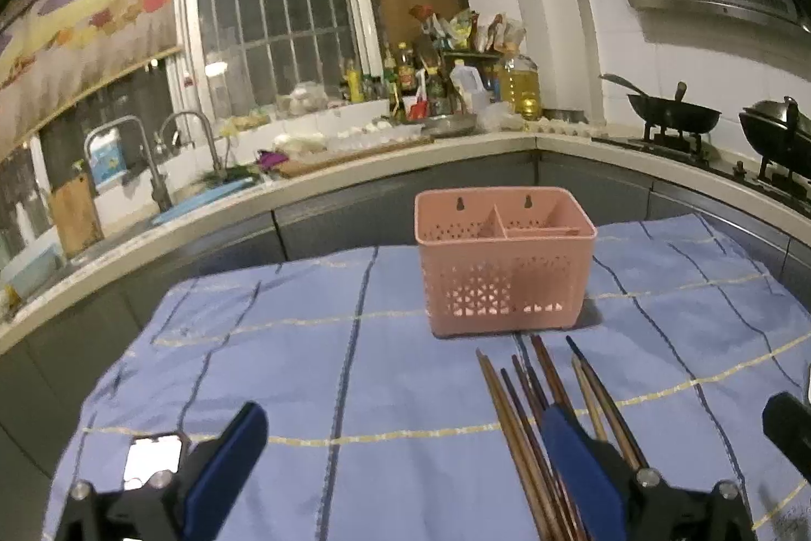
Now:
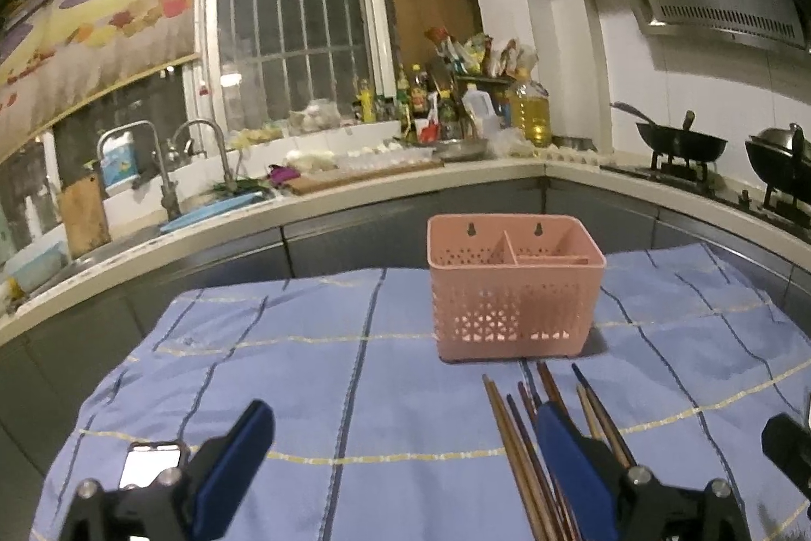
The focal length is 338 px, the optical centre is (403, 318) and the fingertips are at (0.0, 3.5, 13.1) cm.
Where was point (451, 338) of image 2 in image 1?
[443, 313]
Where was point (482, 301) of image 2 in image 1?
[472, 275]
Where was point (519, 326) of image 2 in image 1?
[511, 299]
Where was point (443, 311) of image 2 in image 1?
[433, 287]
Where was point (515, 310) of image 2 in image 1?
[506, 284]
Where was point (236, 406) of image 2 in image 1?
[232, 394]
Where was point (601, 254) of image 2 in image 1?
[591, 225]
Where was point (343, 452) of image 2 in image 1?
[339, 432]
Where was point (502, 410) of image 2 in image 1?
[497, 385]
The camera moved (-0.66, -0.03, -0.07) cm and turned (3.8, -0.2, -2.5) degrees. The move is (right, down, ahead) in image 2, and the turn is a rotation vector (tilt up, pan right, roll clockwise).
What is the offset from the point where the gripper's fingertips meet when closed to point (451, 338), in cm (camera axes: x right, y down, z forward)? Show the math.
Same point in image 1: (443, 313)
Lens distortion: small
With the camera's turn undone = (443, 313) rotated by (-3.8, 0.2, 2.5) degrees = (444, 337)
Shift in x = 444 - 451 = -7 px, too small to triangulate
Depth by eye: about 31.2 cm
Right of the camera = (x - centre x) * depth / focal length = (451 - 403) * 31.2 / 338 = 4.4 cm
Down from the camera = (y - centre y) * depth / focal length = (338 - 318) * 31.2 / 338 = 1.8 cm
Offset = (right, down, depth) - fingertips = (4.4, 1.8, 31.2) - (0.0, 3.5, 13.1) = (4.4, -1.7, 18.1) cm
Between the fingers? no
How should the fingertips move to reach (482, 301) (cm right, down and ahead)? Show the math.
Same point in image 1: (472, 275)
Lens distortion: small
With the camera's turn undone = (472, 275) rotated by (-3.8, 0.2, 2.5) degrees = (474, 301)
Shift in x = 474 - 482 = -8 px, too small to triangulate
Depth by eye: about 28.6 cm
Right of the camera = (x - centre x) * depth / focal length = (482 - 403) * 28.6 / 338 = 6.7 cm
Down from the camera = (y - centre y) * depth / focal length = (301 - 318) * 28.6 / 338 = -1.4 cm
Offset = (right, down, depth) - fingertips = (6.7, -1.4, 28.6) - (0.0, 3.5, 13.1) = (6.7, -4.9, 15.5) cm
Between the fingers? no
